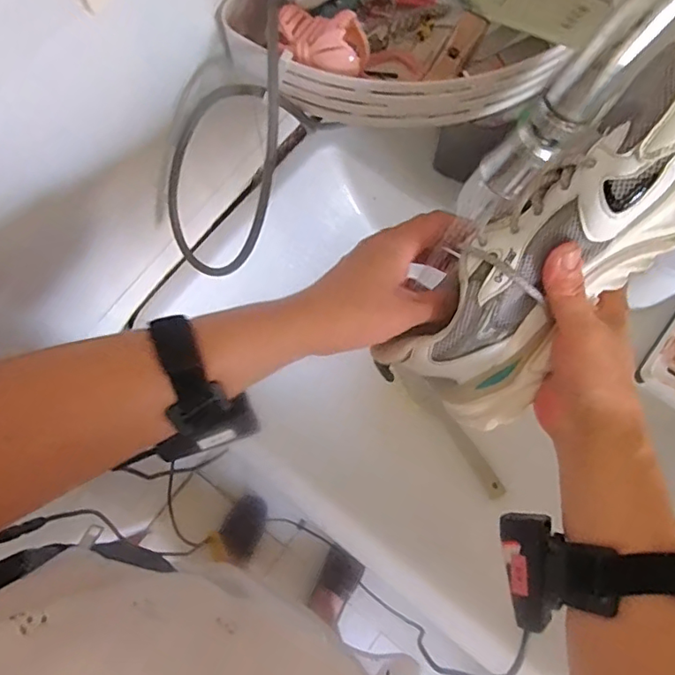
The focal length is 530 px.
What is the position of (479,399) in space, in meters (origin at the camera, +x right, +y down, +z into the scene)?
(0.102, 0.045, 0.380)

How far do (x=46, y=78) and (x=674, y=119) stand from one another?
1.131 feet

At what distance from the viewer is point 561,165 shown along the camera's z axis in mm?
314

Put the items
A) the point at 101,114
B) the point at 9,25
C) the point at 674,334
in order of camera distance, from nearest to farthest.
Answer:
the point at 9,25, the point at 101,114, the point at 674,334

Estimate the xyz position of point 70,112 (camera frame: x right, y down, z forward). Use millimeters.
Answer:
(-168, -141, 337)

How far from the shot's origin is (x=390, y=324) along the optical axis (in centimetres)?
35.2

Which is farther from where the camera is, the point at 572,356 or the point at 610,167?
the point at 572,356

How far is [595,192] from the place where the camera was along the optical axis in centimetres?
29.9

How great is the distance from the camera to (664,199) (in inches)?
11.60

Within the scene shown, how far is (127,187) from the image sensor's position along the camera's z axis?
42.7cm

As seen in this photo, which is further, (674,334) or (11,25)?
(674,334)

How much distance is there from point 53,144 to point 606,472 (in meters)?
0.396

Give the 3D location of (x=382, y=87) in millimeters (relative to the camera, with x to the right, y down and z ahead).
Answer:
(33, -187, 404)

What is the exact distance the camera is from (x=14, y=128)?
1.030 ft

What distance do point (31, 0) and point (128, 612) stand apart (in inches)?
13.17

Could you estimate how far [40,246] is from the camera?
0.386m

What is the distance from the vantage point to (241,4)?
40.7cm

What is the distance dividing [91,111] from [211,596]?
0.335m

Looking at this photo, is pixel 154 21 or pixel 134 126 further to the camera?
pixel 134 126

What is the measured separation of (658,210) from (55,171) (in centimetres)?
37.2

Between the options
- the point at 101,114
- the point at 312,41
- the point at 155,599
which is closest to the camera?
the point at 155,599

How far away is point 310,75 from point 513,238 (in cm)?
19.5

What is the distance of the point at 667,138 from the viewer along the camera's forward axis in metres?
0.279
